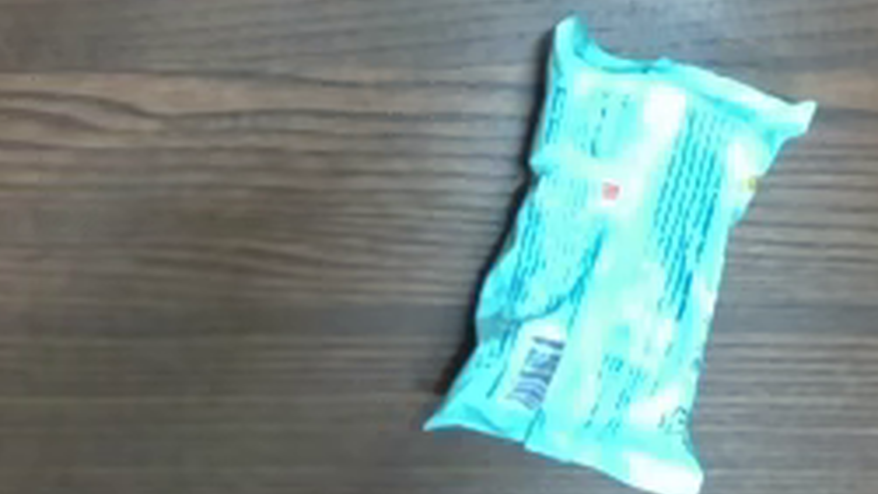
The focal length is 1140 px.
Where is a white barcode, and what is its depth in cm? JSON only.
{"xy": [540, 359], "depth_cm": 32.9}
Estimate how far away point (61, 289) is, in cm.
34.5
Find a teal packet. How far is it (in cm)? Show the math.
Location: (659, 145)
Endpoints: (562, 458), (689, 68)
Size in the image = sqrt((689 - 562)^2 + (458 - 68)^2) = 410 px
Real size: about 12.0 cm
Distance = focal length * real size / size in the image = 1140 * 12.0 / 410 = 33.4 cm
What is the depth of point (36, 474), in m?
0.347
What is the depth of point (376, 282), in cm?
35.1
